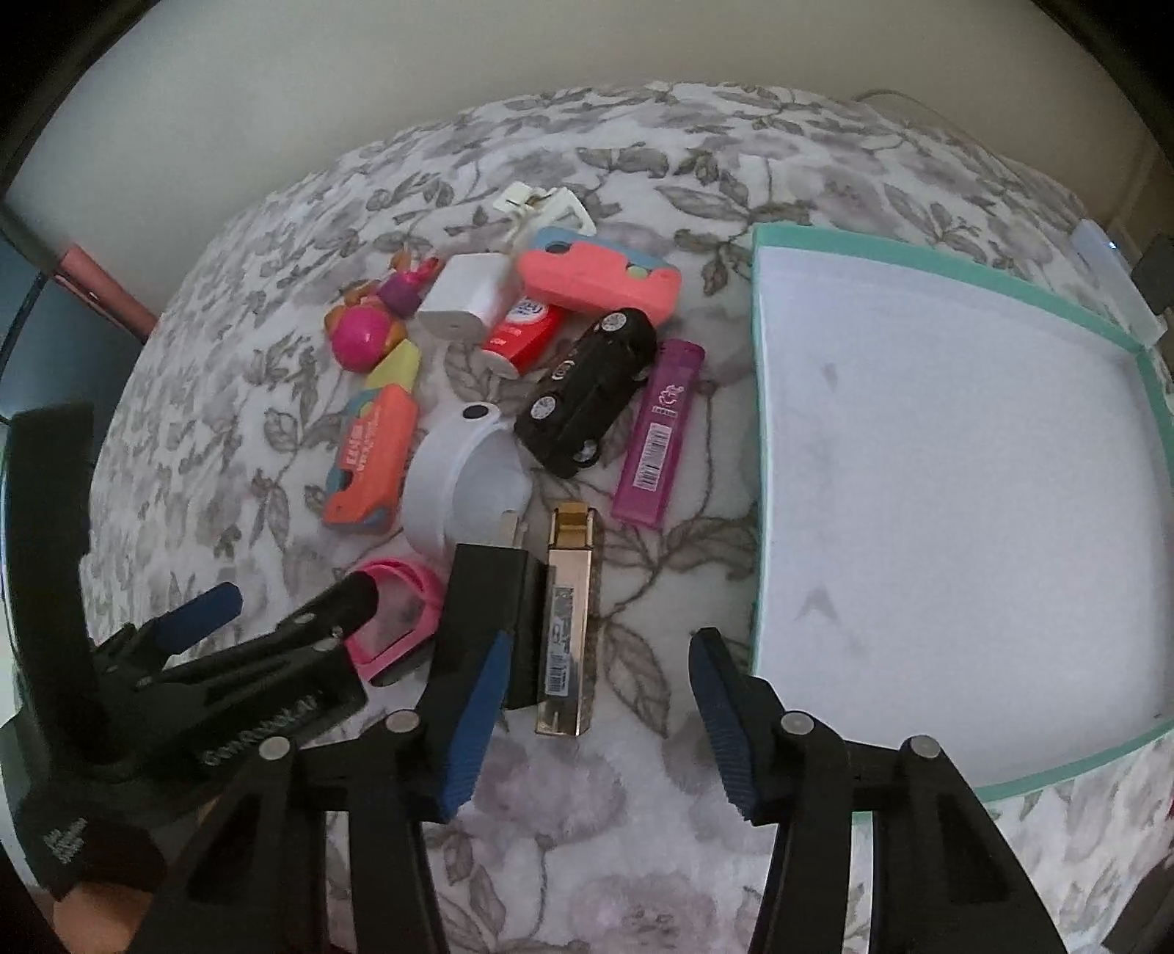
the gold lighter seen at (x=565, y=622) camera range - 15 centimeters
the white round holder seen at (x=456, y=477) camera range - 14 centimeters
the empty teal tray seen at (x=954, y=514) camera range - 14 centimeters
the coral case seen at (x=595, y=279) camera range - 17 centimeters
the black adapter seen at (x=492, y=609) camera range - 13 centimeters
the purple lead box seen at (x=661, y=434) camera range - 17 centimeters
